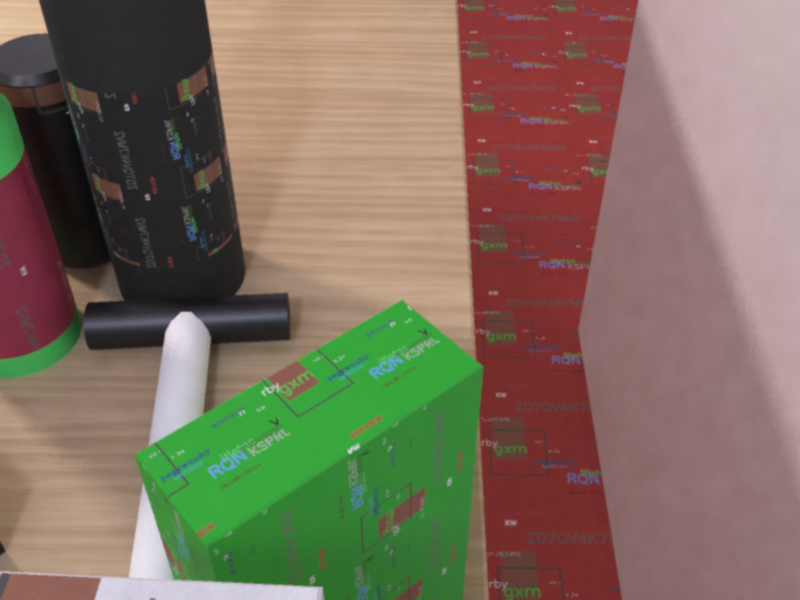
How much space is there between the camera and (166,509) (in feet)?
0.905

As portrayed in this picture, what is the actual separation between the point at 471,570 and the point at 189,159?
24.6 cm

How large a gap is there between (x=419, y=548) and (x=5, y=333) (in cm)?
27.3

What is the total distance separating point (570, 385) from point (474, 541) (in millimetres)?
973

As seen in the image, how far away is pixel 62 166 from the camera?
1.733ft

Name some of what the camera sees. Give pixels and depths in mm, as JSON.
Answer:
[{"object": "hammer", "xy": [180, 369], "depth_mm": 491}]

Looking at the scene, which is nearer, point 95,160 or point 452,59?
point 95,160

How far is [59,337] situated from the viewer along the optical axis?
523mm

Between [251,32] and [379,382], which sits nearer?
[379,382]

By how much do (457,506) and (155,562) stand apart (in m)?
0.146

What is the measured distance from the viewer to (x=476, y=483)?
1.542ft

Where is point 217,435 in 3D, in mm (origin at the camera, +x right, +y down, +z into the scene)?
(-54, 40, 280)

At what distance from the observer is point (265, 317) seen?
0.522 meters

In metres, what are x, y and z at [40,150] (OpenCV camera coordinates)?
(-0.196, -0.081, 0.519)

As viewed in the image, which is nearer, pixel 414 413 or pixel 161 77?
pixel 414 413

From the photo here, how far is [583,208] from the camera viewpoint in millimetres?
1697

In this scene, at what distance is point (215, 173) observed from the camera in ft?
1.665

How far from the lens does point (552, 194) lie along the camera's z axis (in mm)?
1726
